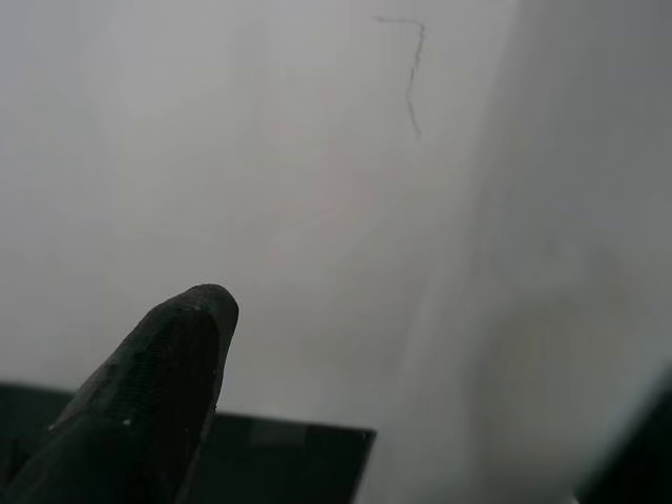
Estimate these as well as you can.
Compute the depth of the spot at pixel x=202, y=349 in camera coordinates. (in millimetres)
78 millimetres

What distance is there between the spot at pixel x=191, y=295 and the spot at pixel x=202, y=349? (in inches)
0.6 inches

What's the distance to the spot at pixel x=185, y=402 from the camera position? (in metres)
0.070 metres

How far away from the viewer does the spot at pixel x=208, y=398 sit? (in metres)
0.078 metres

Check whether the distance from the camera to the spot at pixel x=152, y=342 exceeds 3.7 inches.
no

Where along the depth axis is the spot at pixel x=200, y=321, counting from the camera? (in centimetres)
7.9 centimetres

